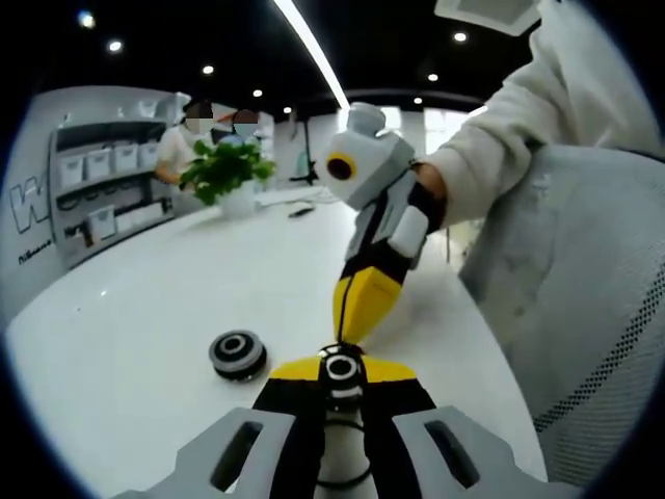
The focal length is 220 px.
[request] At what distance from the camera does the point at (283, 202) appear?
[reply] Roughly 39.2 inches from the viewpoint.
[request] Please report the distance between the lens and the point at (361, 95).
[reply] Roughly 157.5 inches.
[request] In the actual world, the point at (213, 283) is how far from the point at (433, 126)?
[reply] That's roughly 224.2 inches.
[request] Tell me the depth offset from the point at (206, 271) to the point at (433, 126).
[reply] Around 158.1 inches, I think.
